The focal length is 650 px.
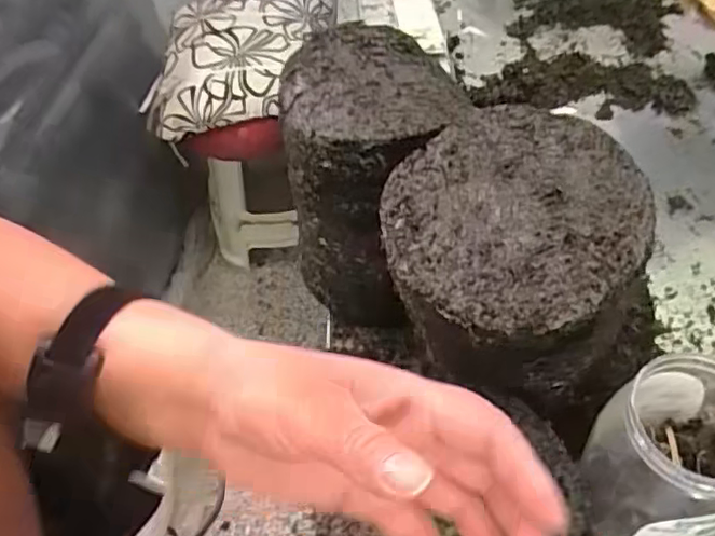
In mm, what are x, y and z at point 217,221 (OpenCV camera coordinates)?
(-339, -115, 1648)

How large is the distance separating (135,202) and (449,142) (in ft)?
3.04

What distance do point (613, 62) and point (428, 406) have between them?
1.04 m

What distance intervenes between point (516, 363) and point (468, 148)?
0.17 m

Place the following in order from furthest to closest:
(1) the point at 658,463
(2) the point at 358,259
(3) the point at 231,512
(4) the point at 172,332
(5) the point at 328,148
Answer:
1. (3) the point at 231,512
2. (2) the point at 358,259
3. (5) the point at 328,148
4. (1) the point at 658,463
5. (4) the point at 172,332

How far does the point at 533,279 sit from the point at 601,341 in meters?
0.15

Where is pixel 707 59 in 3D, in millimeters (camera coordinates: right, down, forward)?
(597, -354, 1046)

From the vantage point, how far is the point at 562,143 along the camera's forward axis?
491 mm

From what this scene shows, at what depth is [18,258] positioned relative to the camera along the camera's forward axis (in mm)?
324

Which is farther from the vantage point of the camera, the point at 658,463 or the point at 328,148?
the point at 328,148

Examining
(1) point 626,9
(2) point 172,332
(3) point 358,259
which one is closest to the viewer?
(2) point 172,332

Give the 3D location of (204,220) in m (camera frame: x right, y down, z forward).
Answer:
(-0.373, -0.119, 1.662)

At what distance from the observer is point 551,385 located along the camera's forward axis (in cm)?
57.2

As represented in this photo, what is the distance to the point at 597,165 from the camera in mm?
478

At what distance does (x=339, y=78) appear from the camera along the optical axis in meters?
0.65

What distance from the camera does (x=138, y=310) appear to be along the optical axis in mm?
298

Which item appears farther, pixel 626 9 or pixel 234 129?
pixel 234 129

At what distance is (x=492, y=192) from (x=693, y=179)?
57.5 cm

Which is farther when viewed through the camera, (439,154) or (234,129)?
(234,129)

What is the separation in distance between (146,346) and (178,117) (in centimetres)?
115.8

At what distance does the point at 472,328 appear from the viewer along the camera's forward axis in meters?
0.44

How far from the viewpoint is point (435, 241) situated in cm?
47.7

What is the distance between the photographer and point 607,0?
119.3 cm
